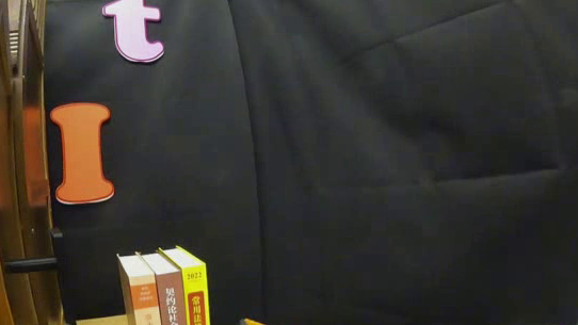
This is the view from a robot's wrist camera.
Looking through the camera, point (61,137) is about 81.0 cm away.
The camera's distance to point (148,41) is greater than its distance to point (385,291) by 18.1 cm.
Point (302,162) appears at a camera distance of 109.7 cm.
In the real scene, point (79,162) and point (291,123) are separated by 68.6 cm, point to point.
The depth of point (79,162) is 83.9 cm.
Between point (123,245) and point (291,123), the one that comes first in depth is point (123,245).
Point (148,41) and point (61,137) are 48.8 cm apart.
